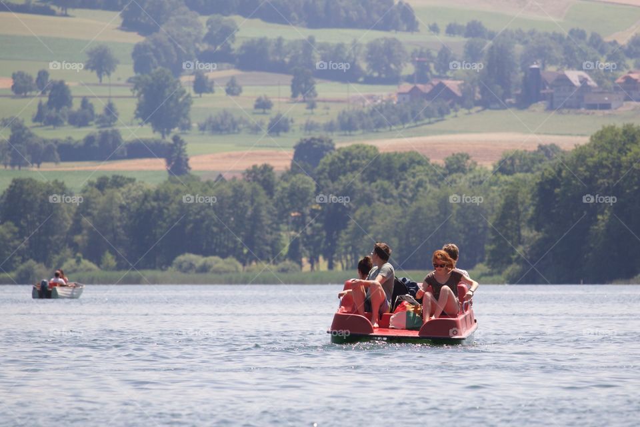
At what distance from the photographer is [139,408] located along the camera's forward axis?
72.0 ft

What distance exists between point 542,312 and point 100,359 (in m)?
30.3

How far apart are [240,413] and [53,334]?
20165mm

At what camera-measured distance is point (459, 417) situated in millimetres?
20781

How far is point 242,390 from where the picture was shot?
2416cm

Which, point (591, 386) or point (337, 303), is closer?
point (591, 386)

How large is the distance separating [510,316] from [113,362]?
86.0 feet

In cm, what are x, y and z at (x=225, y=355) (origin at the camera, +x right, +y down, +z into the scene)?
(-230, 345, 3130)

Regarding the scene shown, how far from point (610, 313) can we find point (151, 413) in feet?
121

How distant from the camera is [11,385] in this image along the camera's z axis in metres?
25.0

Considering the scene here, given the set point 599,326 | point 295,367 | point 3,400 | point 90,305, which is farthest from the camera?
point 90,305

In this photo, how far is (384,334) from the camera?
2945 cm

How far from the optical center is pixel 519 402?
73.2ft

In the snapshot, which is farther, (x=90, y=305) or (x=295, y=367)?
(x=90, y=305)

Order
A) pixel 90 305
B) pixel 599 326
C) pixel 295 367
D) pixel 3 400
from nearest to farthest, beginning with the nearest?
pixel 3 400 → pixel 295 367 → pixel 599 326 → pixel 90 305

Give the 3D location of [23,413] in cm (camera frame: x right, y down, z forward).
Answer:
(-493, 333, 2145)

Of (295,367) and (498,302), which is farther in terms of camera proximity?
(498,302)

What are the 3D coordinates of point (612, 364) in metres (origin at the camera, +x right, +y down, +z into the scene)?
(6.47, 3.34, 28.59)

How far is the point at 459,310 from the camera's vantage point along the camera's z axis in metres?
30.3

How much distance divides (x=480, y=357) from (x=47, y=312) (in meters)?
34.4

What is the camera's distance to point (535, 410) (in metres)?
21.4

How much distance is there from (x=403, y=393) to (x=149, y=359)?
8.97 meters

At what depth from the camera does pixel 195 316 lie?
55656 mm
